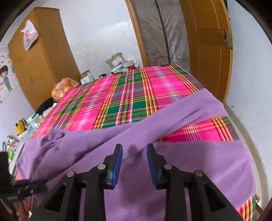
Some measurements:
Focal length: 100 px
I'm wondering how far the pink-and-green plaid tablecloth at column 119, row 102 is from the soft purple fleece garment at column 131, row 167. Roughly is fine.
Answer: 22 centimetres
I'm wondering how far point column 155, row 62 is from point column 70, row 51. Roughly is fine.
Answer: 135 centimetres
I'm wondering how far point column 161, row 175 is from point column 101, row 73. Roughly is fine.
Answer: 159 centimetres
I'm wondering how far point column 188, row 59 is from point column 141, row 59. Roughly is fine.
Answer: 91 centimetres
